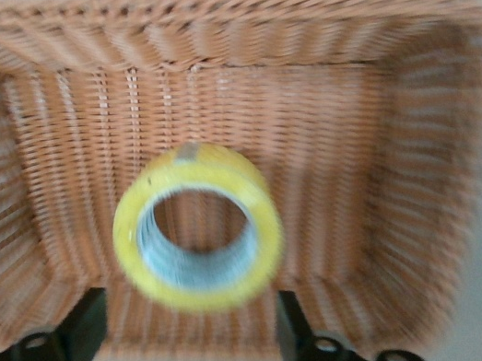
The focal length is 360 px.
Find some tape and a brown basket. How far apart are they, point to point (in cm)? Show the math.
Tape: pixel (185, 280), depth ≈ 26.2 cm
Brown basket: pixel (353, 93), depth ≈ 25.4 cm
Offset across the image ≈ 18.1 cm
Depth offset = 26.2 - 25.4 = 0.8 cm
Distance = sqrt(offset across the image^2 + depth offset^2) = sqrt(18.1^2 + 0.8^2) = 18.1 cm
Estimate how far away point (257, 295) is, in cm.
29.7
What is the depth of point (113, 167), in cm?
27.7
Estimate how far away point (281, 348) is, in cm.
14.5
